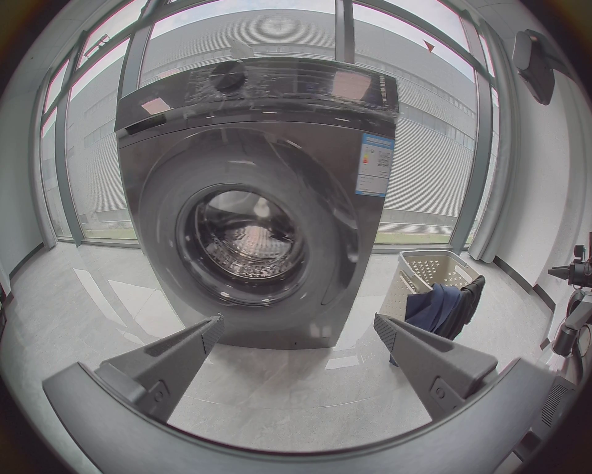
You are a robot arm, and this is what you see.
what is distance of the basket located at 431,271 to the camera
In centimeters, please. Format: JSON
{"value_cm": 64.5}
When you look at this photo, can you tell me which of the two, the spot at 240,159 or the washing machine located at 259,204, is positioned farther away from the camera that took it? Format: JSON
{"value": "washing machine located at 259,204"}
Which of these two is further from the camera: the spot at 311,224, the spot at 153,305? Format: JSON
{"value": "spot at 153,305"}
